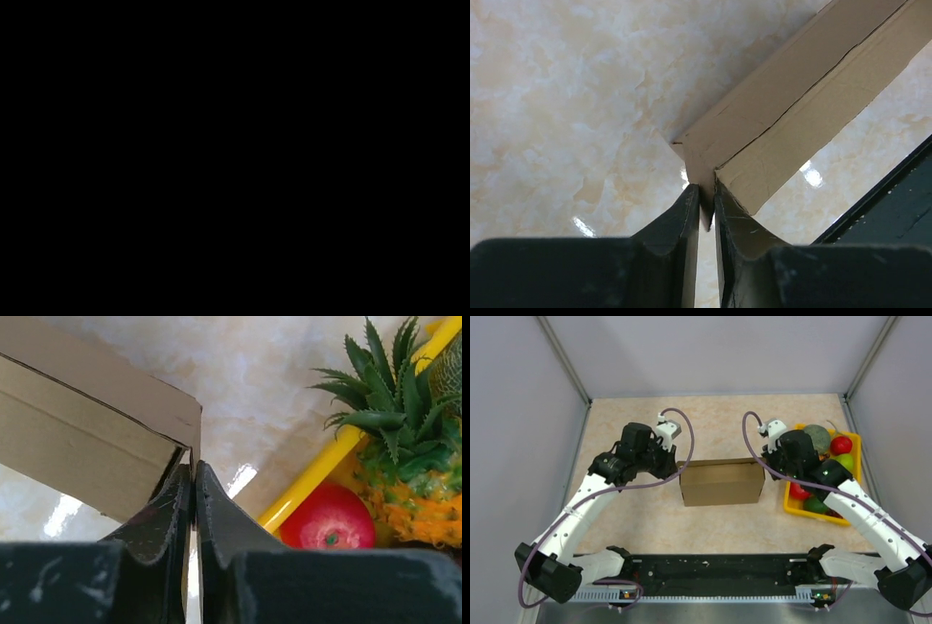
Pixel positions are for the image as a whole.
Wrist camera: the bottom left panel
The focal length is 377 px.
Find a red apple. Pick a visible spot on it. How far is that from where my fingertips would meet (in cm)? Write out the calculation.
Where the fingertips would meet: at (194, 471), depth ≈ 14.9 cm
Red apple: at (329, 520), depth ≈ 29.1 cm
Ahead = object depth - fingertip depth = 29.1 - 14.9 = 14.2 cm
Right of the fingertips ≈ 10.1 cm
Down from the fingertips ≈ 5.8 cm
Total distance = sqrt(ahead^2 + right^2 + down^2) = sqrt(14.2^2 + 10.1^2 + 5.8^2) = 18.4 cm
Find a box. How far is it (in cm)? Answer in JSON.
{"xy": [12, 396], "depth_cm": 15.8}
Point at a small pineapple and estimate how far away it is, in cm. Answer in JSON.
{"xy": [419, 465], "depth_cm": 26.4}
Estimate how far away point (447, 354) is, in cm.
31.0
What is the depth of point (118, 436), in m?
0.154
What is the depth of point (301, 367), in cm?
36.2
